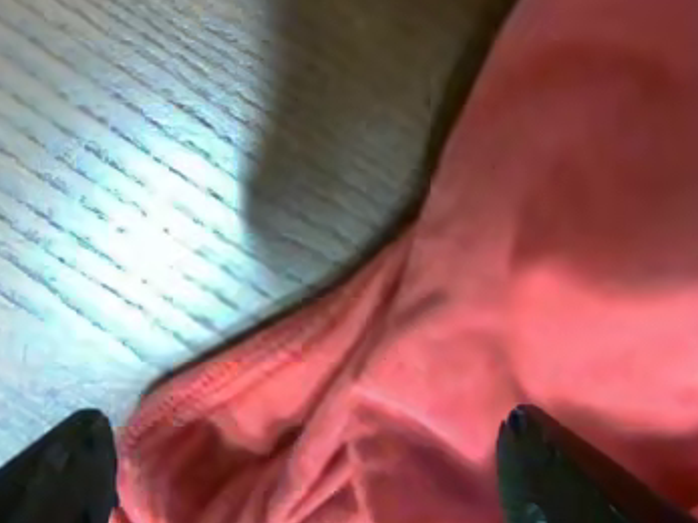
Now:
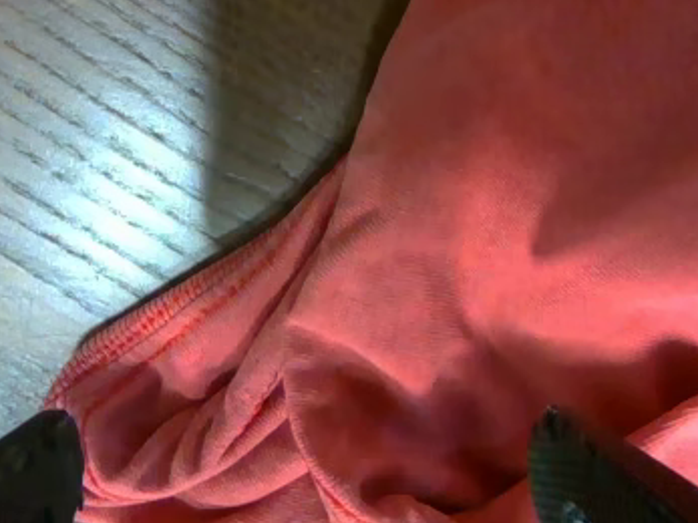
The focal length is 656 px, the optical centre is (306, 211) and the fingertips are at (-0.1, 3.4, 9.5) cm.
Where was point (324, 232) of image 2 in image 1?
[389, 305]
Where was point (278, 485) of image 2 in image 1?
out of view
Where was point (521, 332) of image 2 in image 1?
[580, 403]
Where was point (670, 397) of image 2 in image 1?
out of view
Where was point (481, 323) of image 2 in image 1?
[540, 394]
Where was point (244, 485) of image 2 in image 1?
out of view
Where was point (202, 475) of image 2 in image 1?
out of view
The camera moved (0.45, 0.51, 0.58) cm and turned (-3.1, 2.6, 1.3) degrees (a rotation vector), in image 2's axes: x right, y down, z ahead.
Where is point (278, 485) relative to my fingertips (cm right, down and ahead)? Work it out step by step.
Same point in image 1: out of view, so can't triangulate
Depth by eye ≈ 14.4 cm
Right of the camera = (x - centre x) * depth / focal length = (278 - 306) * 14.4 / 656 = -0.6 cm
Down from the camera = (y - centre y) * depth / focal length = (485 - 211) * 14.4 / 656 = 6.0 cm
Offset = (right, down, depth) - fingertips = (-0.6, 6.0, 14.4) - (-0.1, 3.4, 9.5) = (-0.5, 2.6, 4.9) cm
If I closed now, would that point be between the fingertips? no
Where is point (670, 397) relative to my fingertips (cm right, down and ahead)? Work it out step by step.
Same point in image 1: out of view, so can't triangulate
Depth by eye ≈ 12.8 cm
Right of the camera = (x - centre x) * depth / focal length = (670 - 306) * 12.8 / 656 = 7.1 cm
Down from the camera = (y - centre y) * depth / focal length = (397 - 211) * 12.8 / 656 = 3.6 cm
Offset = (right, down, depth) - fingertips = (7.1, 3.6, 12.8) - (-0.1, 3.4, 9.5) = (7.2, 0.2, 3.3) cm
If I closed now, would that point be between the fingertips? no
